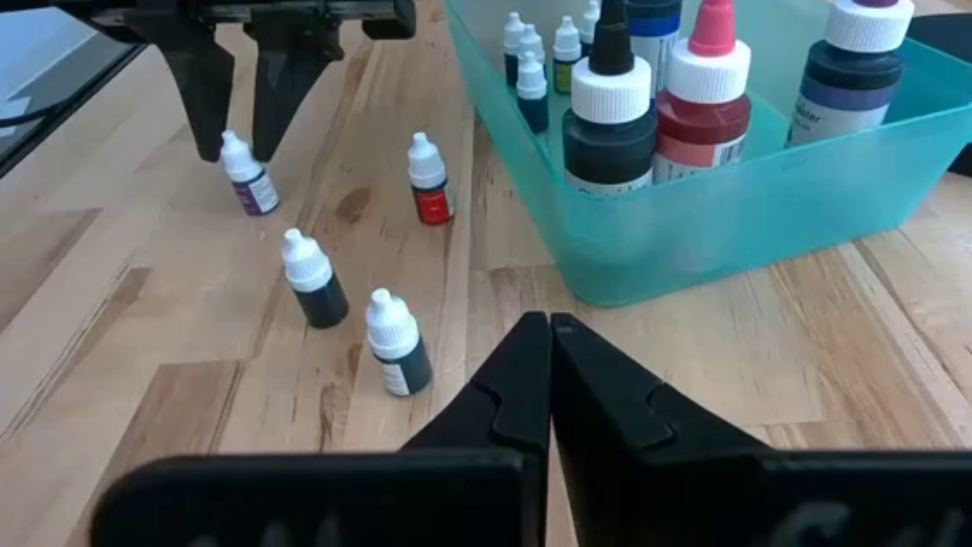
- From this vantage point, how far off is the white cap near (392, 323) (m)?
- I'd estimate 0.196 m.
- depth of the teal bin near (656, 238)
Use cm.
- That's 20.8 cm.
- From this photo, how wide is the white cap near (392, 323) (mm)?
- That'd be about 17 mm.
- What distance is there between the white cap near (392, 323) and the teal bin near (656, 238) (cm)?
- I'd say 10.0 cm.
